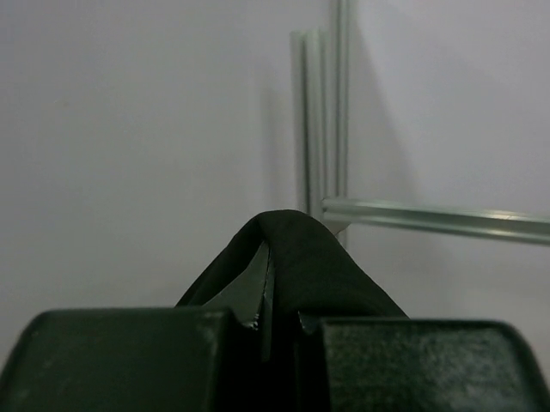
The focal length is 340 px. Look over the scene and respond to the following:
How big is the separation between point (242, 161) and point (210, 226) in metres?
0.104

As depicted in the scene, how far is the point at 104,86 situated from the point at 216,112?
5.80 inches

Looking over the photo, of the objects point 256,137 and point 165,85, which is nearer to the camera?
point 165,85

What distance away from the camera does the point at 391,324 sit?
3.3 centimetres

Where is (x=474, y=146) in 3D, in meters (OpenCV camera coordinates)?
(0.353, -0.109, 0.601)

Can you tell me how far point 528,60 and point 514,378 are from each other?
0.683 metres

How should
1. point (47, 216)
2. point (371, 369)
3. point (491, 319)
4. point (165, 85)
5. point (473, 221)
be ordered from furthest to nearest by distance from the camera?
point (491, 319) > point (473, 221) > point (165, 85) > point (47, 216) > point (371, 369)

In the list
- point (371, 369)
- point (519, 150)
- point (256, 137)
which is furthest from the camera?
point (519, 150)

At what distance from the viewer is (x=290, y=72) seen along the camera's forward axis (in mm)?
476

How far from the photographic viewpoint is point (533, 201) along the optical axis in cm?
59.2

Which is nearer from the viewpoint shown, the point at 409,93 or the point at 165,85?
the point at 165,85

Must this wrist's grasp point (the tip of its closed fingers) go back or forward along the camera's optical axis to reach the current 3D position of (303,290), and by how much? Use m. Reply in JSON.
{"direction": "back", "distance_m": 0.059}

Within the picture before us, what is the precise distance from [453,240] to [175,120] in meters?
0.595

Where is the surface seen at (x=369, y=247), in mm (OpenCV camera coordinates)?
(209, 96, 784)

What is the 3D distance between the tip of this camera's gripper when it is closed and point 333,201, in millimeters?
337

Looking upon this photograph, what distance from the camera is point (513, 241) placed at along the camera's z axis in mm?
374

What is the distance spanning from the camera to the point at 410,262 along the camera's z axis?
2.450 feet

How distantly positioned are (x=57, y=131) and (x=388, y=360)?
31.7cm

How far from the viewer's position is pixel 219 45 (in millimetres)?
417

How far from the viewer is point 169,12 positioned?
0.350 meters

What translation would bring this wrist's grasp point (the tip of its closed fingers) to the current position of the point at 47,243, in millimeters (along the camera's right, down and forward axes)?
(-191, 11, 123)

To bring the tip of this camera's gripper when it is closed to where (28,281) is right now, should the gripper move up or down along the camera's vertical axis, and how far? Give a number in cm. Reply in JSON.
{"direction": "down", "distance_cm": 4.0}

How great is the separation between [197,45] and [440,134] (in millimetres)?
461

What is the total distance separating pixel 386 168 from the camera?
679 mm

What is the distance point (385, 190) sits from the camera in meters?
0.692

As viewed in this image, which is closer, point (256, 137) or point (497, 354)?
point (497, 354)

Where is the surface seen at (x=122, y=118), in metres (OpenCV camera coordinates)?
(-0.150, -0.084, 0.318)
